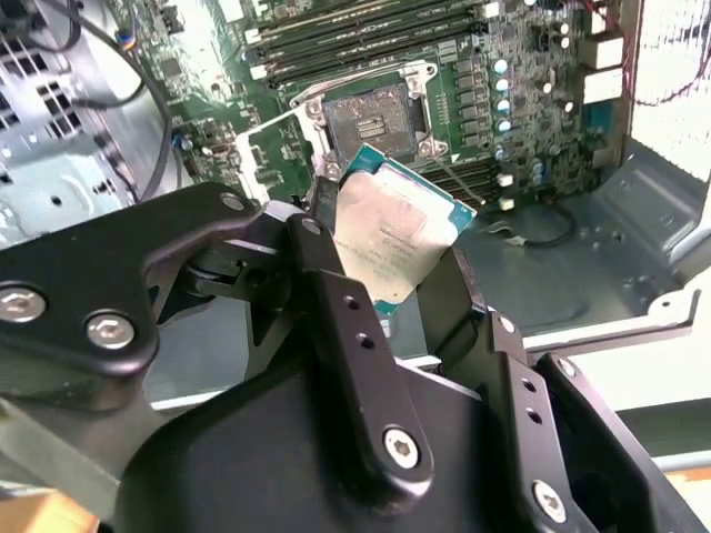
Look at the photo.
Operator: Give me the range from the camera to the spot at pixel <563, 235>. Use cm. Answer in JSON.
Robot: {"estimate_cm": 30.9}
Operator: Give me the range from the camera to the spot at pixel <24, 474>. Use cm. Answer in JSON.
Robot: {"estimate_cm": 6.2}
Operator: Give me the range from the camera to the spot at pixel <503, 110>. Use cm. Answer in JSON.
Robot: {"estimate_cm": 30.8}
